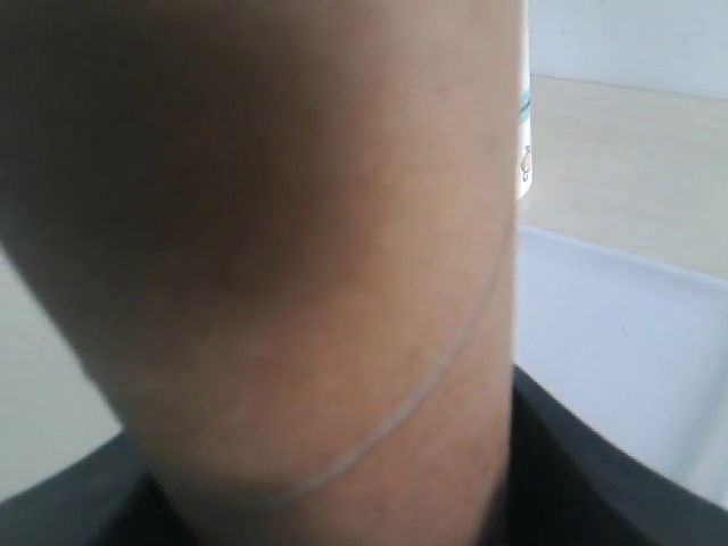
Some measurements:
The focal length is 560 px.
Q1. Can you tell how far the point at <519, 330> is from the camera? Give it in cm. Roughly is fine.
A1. 32 centimetres.

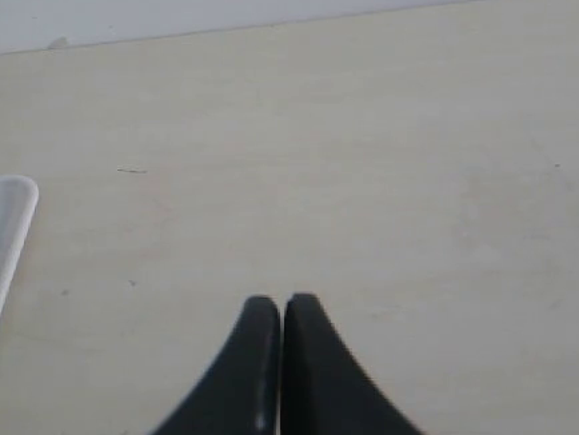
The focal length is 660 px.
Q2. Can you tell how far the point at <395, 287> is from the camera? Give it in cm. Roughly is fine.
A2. 36 centimetres.

